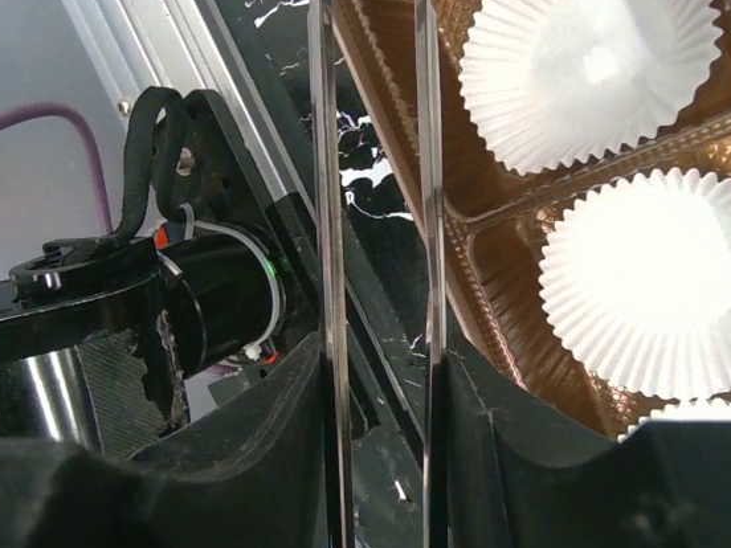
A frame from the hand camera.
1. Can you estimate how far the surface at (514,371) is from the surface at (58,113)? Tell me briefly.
Looks like 9.5 inches.
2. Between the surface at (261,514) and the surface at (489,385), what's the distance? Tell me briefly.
It comes to 1.8 inches.
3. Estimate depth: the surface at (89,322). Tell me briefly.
The camera is 7.6 inches from the surface at (89,322).
